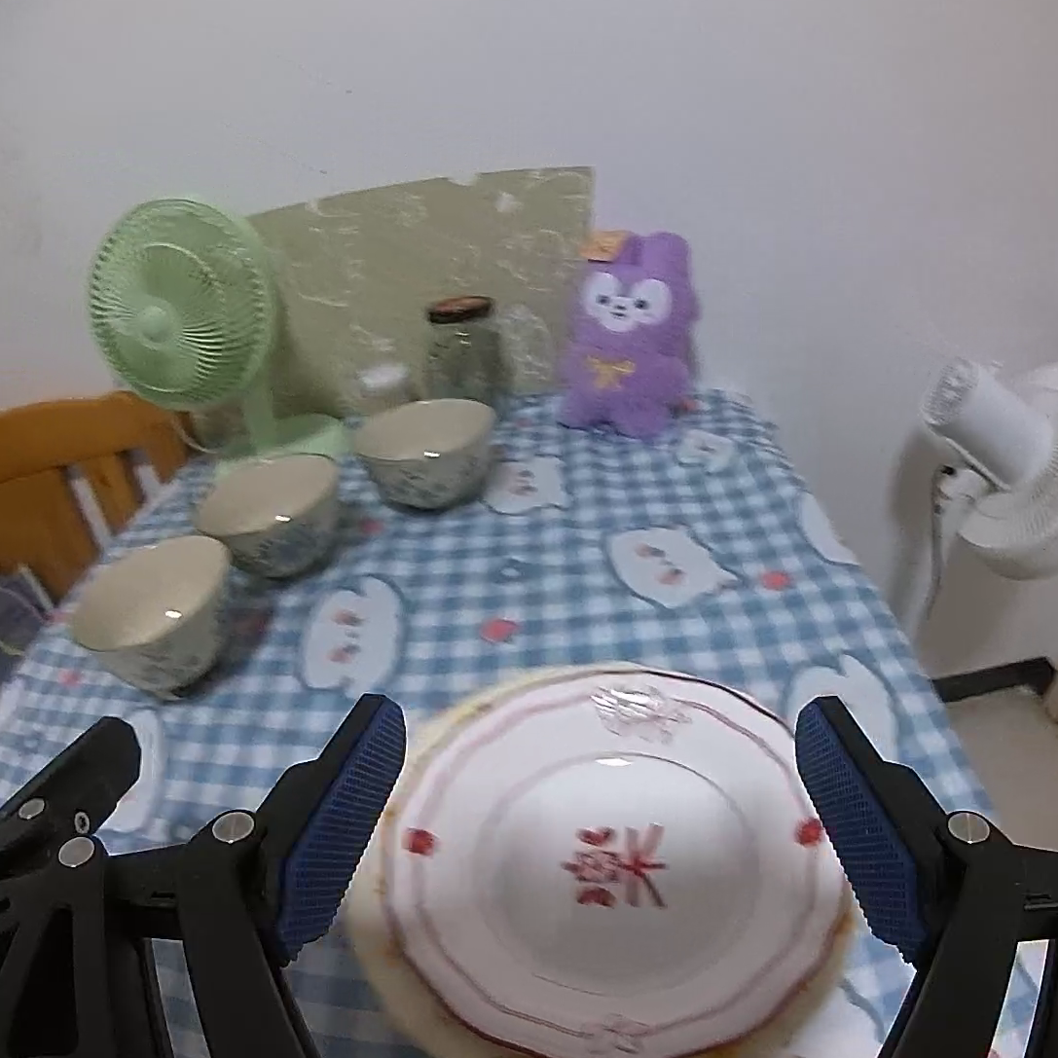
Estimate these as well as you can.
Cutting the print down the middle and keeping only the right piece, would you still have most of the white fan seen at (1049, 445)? yes
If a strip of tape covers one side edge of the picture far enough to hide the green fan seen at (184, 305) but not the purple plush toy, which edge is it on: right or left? left
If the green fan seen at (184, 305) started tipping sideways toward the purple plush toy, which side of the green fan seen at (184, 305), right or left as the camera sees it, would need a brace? right
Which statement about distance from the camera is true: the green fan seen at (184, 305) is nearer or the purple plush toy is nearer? the green fan is nearer
